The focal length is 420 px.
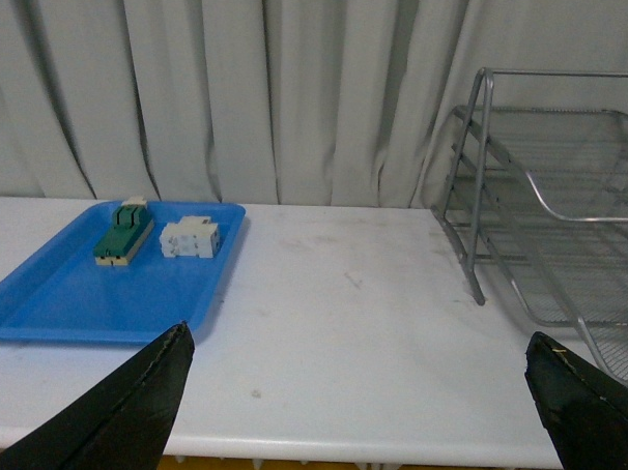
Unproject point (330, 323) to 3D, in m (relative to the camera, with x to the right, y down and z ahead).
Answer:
(0.019, 0.105, 0.491)

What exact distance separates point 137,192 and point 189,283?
0.292 m

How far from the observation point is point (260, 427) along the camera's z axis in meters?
0.368

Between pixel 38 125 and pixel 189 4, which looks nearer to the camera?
pixel 189 4

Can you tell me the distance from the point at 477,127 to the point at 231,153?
38.8 cm

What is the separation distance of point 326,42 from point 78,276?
1.597ft

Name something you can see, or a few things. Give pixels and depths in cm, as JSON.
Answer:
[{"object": "white block", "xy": [190, 238], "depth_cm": 59.5}, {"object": "blue tray", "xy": [79, 296], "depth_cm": 52.8}, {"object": "green-and-cream switch", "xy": [120, 236], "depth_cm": 60.2}]

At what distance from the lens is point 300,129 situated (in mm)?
679

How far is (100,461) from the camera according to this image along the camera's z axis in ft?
0.215

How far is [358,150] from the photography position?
2.248 ft

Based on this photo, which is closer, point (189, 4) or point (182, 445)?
point (182, 445)

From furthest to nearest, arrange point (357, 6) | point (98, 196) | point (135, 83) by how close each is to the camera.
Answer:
point (98, 196) > point (135, 83) > point (357, 6)

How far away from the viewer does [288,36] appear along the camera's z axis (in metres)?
0.598

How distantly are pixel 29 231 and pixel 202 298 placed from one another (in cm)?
39.6

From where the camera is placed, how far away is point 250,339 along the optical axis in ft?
1.529

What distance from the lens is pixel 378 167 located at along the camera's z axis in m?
0.714

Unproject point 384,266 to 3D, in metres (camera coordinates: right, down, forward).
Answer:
(0.102, 0.046, 0.596)

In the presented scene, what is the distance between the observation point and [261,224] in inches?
27.60
